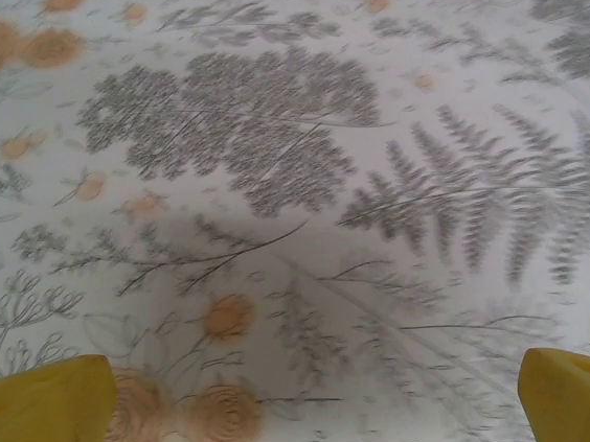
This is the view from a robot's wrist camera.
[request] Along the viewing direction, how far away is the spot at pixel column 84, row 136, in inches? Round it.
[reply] Close to 8 in.
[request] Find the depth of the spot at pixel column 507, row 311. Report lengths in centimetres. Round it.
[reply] About 17 cm.
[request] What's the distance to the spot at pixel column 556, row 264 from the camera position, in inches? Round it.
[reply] The camera is 7 in from the spot at pixel column 556, row 264.
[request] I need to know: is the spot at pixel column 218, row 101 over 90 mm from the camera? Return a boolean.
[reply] True
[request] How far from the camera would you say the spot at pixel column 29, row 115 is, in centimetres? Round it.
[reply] 22 cm from the camera.
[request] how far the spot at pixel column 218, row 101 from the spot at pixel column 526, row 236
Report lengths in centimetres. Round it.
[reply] It comes to 17 cm.
